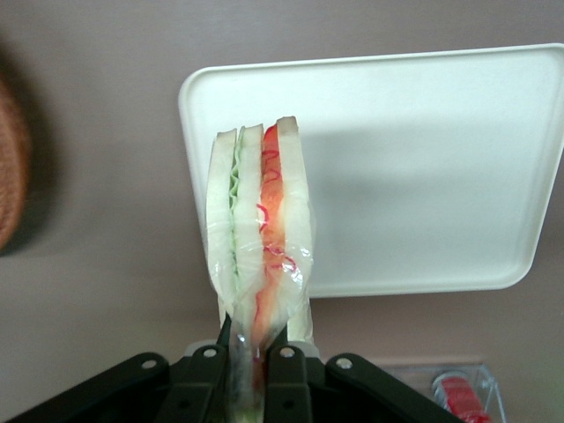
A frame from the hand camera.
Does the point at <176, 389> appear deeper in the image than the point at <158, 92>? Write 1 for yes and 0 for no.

0

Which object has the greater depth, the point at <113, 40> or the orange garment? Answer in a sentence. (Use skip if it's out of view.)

skip

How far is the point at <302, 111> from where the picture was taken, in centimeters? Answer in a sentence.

Measured from the camera, the point at <302, 111> is 33.8 centimeters away.

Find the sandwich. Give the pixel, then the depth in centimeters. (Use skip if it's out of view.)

<260, 239>, 13.0 centimeters

